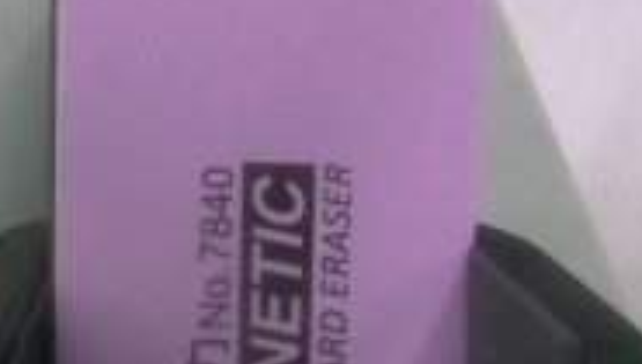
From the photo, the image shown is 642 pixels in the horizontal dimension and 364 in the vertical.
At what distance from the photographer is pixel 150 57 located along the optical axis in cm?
8.2

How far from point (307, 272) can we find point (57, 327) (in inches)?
1.13

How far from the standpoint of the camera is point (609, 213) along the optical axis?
386mm

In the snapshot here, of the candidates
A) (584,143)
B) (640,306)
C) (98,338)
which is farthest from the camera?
(584,143)

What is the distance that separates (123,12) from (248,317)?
0.119 ft

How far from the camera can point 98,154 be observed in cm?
8.0

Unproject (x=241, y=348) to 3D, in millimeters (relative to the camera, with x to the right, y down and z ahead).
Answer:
(-9, 19, 83)

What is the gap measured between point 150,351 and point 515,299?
0.128ft

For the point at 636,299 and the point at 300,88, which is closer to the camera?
the point at 300,88

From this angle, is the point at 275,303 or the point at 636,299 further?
the point at 636,299

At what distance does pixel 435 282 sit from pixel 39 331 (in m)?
0.046

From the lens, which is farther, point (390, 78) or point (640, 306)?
point (640, 306)

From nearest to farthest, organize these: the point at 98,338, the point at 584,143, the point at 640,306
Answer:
the point at 98,338, the point at 640,306, the point at 584,143

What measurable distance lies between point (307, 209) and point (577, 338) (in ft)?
0.099

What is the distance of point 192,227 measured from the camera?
82 mm

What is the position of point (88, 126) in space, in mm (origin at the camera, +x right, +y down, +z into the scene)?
(-25, -6, 80)

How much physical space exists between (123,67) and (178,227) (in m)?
0.019

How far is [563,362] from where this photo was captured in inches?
2.93

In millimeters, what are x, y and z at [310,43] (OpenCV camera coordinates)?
(-2, -16, 87)

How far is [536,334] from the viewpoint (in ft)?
0.260

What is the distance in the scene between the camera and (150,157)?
0.267 feet

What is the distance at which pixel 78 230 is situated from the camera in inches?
3.12

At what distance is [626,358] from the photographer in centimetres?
7.4
